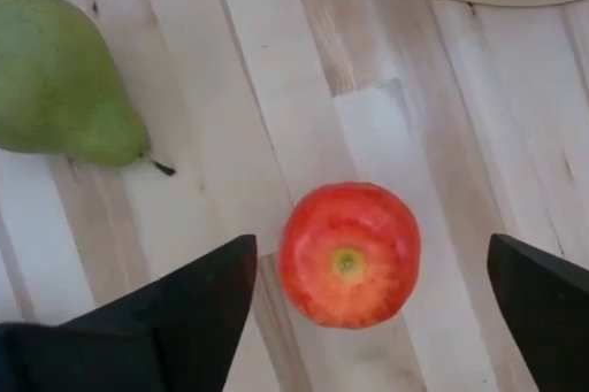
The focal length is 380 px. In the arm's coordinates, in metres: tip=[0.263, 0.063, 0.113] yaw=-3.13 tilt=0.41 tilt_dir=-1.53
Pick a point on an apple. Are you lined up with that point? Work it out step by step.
Apple: pixel (349, 253)
Spot straight below the gripper: (364, 235)
Gap right in the picture ≈ -0.007 m
Gap up in the picture ≈ -0.008 m
Picture right, in the arm's axes = (cos(yaw), sin(yaw)) = (cos(-3.13), sin(-3.13)) = (-1.000, -0.012)
Picture up, in the arm's axes = (-sin(yaw), cos(yaw)) = (0.012, -1.000)
Move = gap right × picture right + gap up × picture up = -0.007 × (-1.000, -0.012) + (-0.008) × (0.012, -1.000) = (0.007, 0.008) m
Goal = tip + move = (0.263, 0.063) + (0.007, 0.008) = (0.270, 0.071) m
Distance to move = √(0.007² + 0.008²) = 0.011 m
Lined up (within 0.02 m)? 0.011 < 0.02, so yes
